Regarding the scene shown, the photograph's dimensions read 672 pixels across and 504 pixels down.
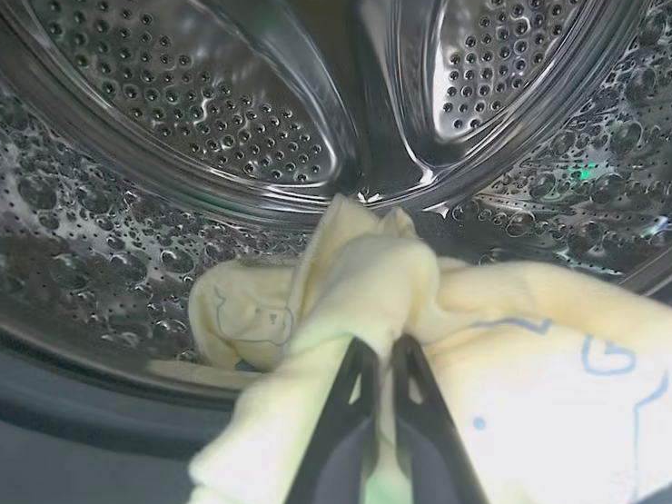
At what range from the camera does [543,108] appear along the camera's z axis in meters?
0.296

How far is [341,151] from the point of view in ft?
1.116

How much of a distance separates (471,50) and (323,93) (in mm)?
104

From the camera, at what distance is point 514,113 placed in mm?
308

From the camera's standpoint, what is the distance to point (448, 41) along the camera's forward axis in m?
0.304

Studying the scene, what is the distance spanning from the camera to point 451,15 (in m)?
0.296

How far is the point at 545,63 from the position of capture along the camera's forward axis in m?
0.288

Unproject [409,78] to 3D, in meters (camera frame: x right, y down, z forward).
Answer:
(0.050, -0.117, 0.311)

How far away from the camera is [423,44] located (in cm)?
30.2

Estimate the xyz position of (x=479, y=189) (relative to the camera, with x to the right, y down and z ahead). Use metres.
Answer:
(0.107, -0.046, 0.330)

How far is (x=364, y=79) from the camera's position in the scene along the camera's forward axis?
12.16 inches

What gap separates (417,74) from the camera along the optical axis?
0.311m

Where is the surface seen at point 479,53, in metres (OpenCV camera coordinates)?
(0.097, -0.134, 0.306)
